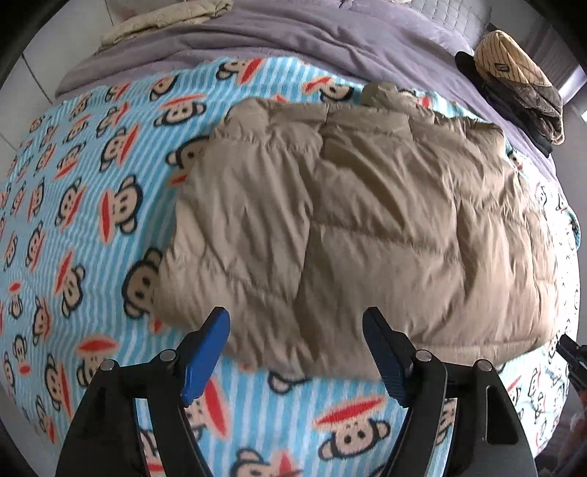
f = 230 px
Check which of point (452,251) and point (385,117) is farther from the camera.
Point (385,117)
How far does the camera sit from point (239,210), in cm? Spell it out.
Sixteen centimetres
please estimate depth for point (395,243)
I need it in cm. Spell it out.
Fourteen centimetres
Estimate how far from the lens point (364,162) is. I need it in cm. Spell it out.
Sixteen centimetres
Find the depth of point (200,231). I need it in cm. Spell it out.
Sixteen centimetres
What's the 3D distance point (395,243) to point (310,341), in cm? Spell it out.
Nine centimetres
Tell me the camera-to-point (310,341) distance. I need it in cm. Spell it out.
Fourteen centimetres
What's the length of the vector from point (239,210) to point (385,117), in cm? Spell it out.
Seventeen centimetres
